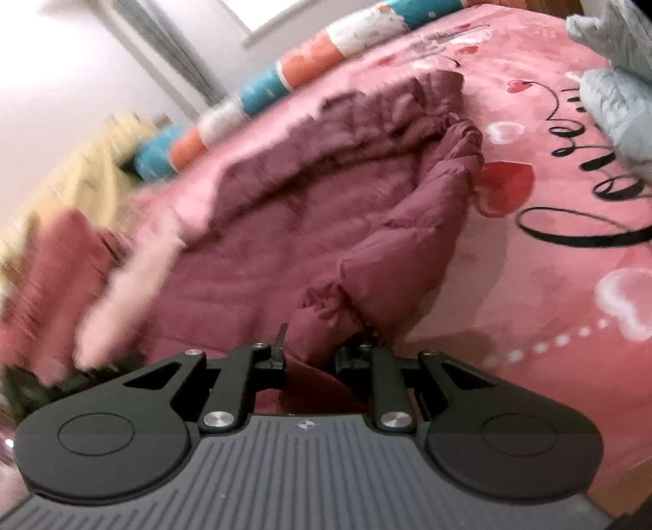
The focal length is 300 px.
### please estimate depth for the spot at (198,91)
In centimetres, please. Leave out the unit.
211

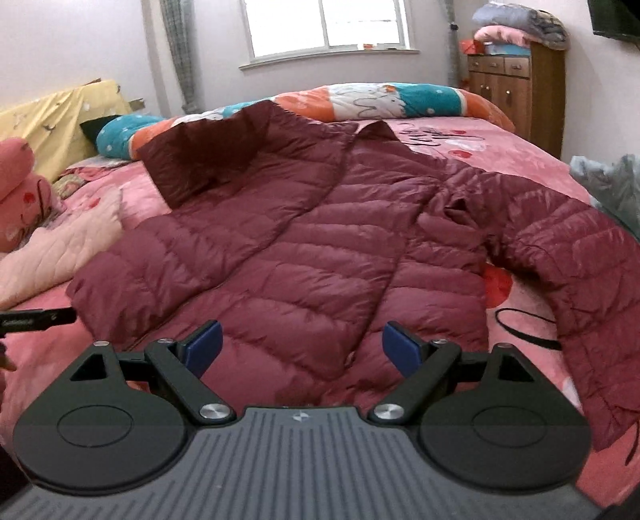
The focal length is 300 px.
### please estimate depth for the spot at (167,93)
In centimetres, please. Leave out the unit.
201

